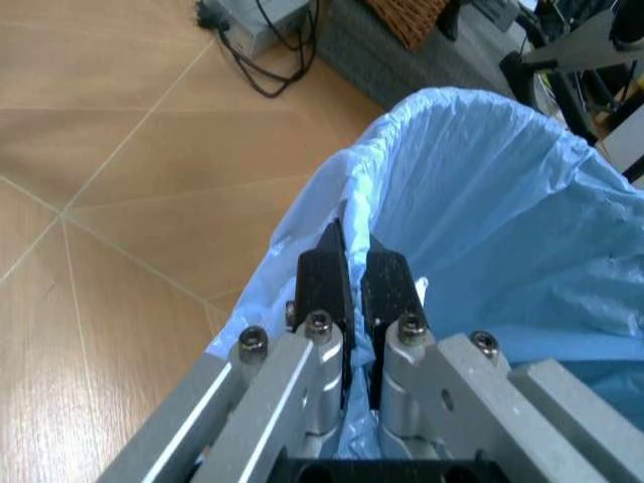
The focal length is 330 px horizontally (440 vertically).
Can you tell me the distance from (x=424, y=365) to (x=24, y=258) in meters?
0.481

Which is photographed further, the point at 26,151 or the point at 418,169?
the point at 26,151

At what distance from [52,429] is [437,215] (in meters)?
0.399

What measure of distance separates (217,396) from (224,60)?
2.296 ft

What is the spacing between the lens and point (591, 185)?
0.194 m

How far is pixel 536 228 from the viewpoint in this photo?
216mm

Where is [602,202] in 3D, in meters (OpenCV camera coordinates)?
(0.172, -0.017, 0.195)

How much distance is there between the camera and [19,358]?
1.118 feet

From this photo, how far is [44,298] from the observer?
373 mm

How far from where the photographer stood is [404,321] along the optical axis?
0.285 feet

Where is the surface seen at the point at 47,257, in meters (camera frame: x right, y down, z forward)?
(-0.329, 0.015, 0.392)

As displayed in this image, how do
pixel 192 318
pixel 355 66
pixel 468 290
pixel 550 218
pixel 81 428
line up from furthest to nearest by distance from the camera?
pixel 355 66 > pixel 192 318 > pixel 81 428 > pixel 468 290 > pixel 550 218

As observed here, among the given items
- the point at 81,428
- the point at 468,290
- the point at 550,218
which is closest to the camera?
the point at 550,218

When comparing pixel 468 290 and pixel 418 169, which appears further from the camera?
pixel 468 290

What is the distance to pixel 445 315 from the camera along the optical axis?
260 mm

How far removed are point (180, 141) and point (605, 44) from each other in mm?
1035

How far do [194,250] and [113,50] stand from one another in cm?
33.1

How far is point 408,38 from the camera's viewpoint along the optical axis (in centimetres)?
80.5

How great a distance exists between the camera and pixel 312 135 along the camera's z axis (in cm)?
69.5

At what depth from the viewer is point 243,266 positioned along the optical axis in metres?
0.496

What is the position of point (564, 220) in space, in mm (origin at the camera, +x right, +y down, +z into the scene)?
(159, -9, 208)

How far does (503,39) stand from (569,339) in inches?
52.21
